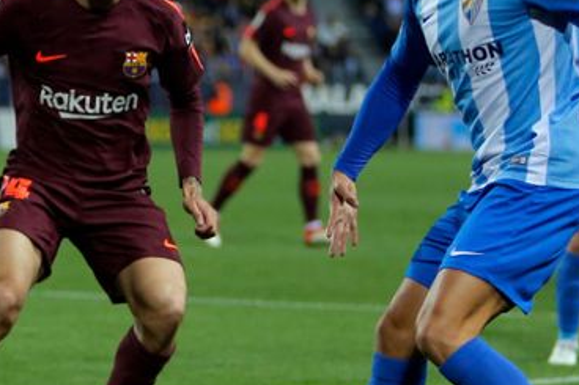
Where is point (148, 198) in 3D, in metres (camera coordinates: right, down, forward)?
(-0.53, 0.02, 7.23)

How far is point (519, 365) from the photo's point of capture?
10151mm

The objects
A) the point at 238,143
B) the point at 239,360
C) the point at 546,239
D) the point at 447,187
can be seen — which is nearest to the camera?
the point at 546,239

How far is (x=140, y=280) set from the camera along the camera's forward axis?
6917 millimetres

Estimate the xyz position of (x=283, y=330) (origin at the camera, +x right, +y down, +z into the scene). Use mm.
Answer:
(-34, 839, 11716)

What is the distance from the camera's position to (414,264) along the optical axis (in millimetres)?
6152

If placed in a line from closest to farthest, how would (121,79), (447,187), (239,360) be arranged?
(121,79) → (239,360) → (447,187)

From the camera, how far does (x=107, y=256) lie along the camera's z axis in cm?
697

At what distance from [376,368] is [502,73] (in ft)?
3.31

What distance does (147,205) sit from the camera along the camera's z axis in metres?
7.14

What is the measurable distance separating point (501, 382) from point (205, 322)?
650cm

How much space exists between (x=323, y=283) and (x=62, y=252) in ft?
11.8

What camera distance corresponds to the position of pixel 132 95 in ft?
23.2

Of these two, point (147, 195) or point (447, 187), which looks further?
point (447, 187)

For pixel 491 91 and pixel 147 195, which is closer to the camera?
pixel 491 91

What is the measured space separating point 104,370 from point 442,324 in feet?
14.8

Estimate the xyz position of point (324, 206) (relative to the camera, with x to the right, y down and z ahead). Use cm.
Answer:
(43, 17, 2327)

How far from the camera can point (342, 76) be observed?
137ft

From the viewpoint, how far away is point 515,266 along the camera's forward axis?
19.0 feet

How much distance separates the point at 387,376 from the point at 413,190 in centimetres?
2009

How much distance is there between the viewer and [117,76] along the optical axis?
698cm

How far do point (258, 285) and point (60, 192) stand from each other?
7.55 m
